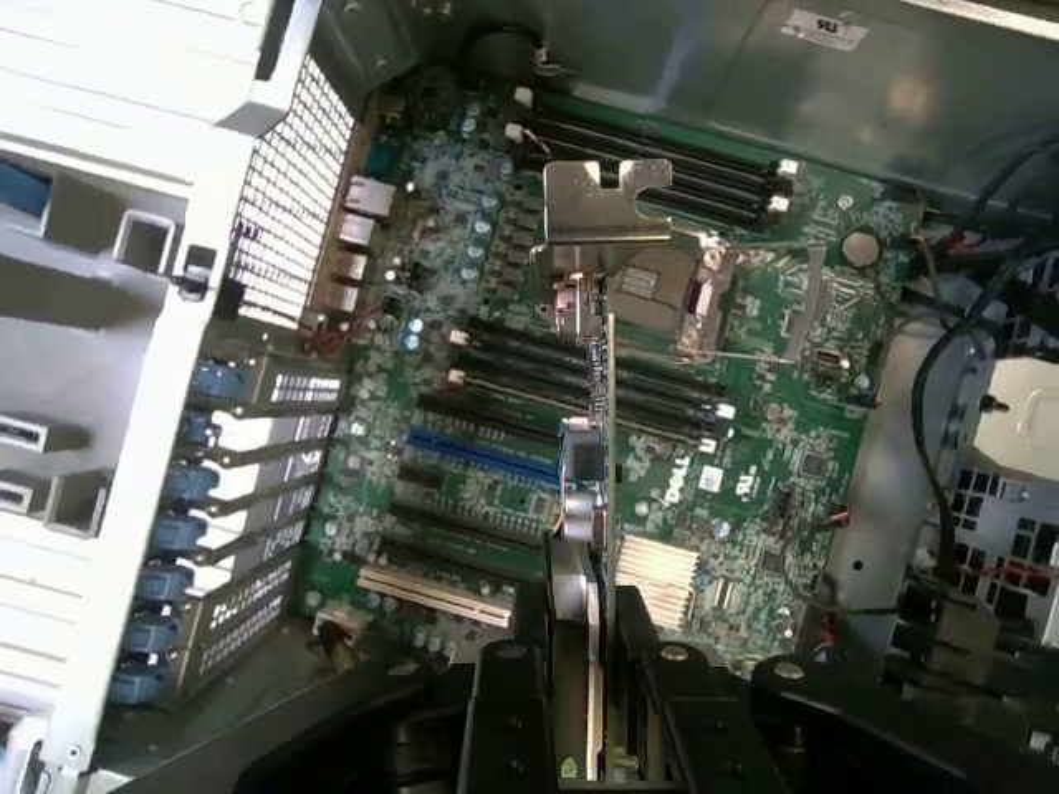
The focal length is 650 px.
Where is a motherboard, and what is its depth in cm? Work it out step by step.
Pixel: (755, 323)
Edge pixels: (342, 336), (854, 461)
Size in pixels = sqrt((854 - 342)^2 + (461 - 336)^2) = 527 px
True size: about 29.1 cm
Depth = focal length * true size / size in pixels = 650 * 29.1 / 527 = 35.9 cm
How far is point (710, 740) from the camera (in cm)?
7.9
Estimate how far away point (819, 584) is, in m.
0.368
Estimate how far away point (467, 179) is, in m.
0.364
